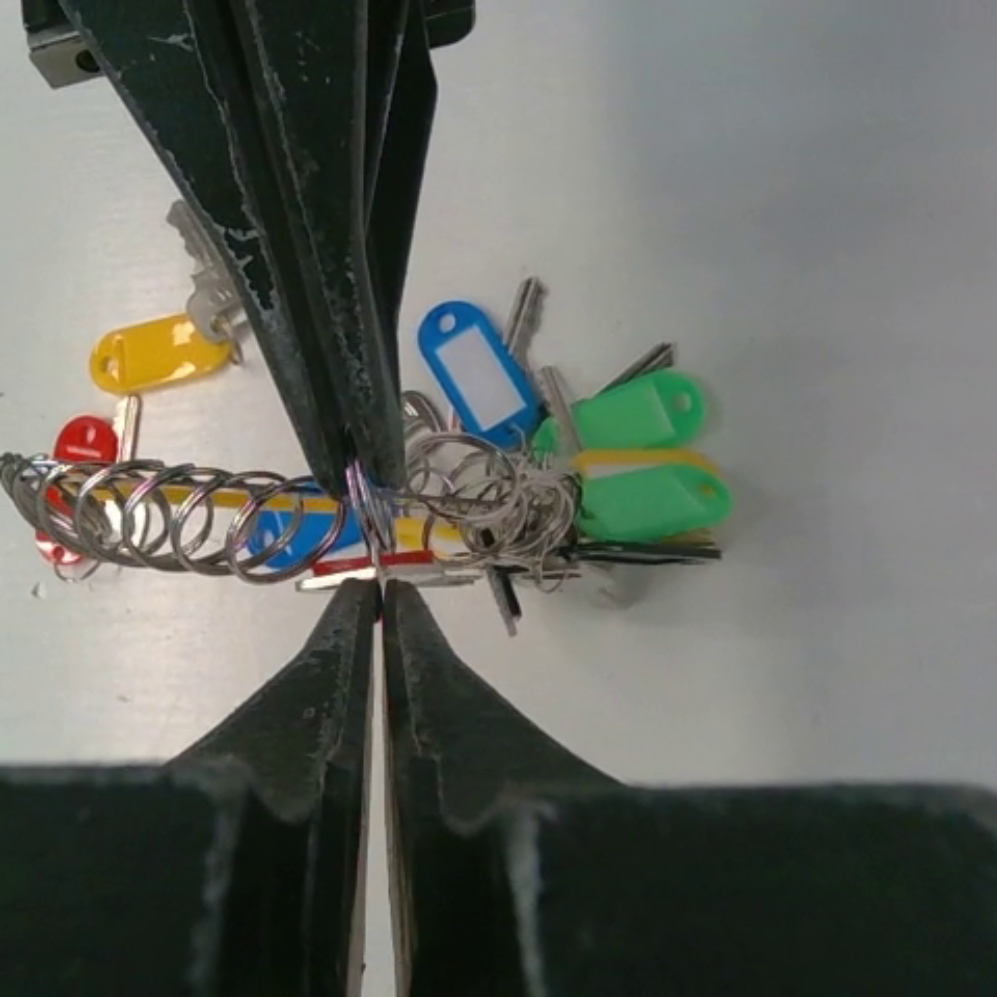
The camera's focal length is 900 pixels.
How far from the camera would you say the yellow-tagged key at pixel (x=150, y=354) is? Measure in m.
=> The camera is 0.287 metres from the yellow-tagged key at pixel (x=150, y=354).
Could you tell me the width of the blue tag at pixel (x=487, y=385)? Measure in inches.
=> 0.8 inches, roughly.
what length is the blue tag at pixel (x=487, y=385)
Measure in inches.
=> Estimated 1.9 inches.
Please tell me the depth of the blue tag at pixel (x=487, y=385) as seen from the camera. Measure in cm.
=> I'd say 26.2 centimetres.
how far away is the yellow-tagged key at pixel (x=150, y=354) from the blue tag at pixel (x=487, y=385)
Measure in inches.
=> It comes to 4.3 inches.
